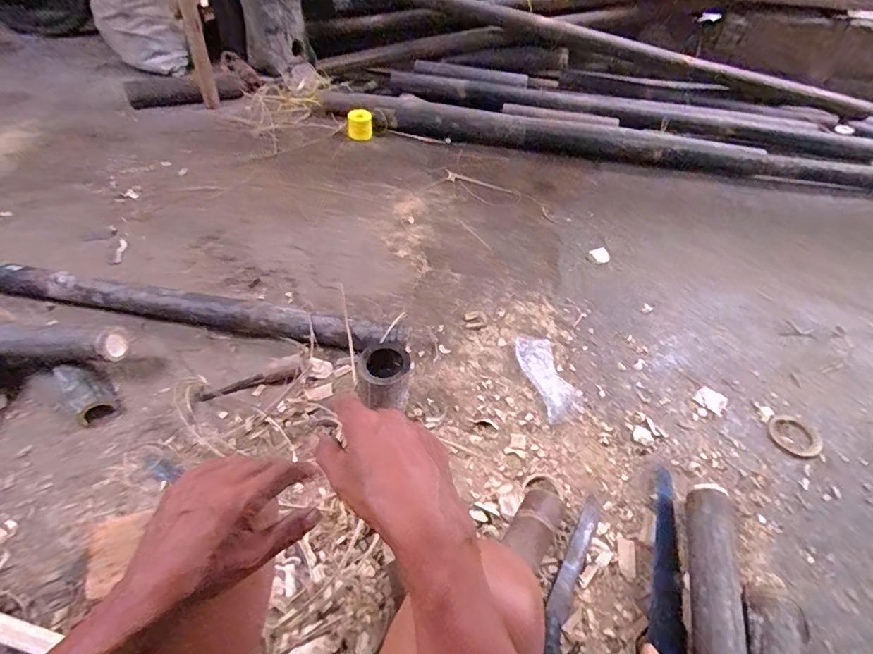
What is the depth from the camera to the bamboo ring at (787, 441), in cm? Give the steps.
Opposite edges: (768, 421), (821, 453)
Actual span across the line of sight ≈ 12.6 cm
Span in pixels = √((821 − 768)² + (453 − 421)²) = 62 px
Focal length ≈ 460 px
Depth = focal length × actual span ÷ span in pixels = 460 × 12.6 ÷ 62 = 93.5 cm
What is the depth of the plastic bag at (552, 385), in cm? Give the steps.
Opposite edges: (521, 336), (566, 418)
Actual span across the line of sight ≈ 20.6 cm
Span in pixels = √((566 − 521)² + (418 − 336)²) = 94 px
Depth = focal length × actual span ÷ span in pixels = 460 × 20.6 ÷ 94 = 100.8 cm
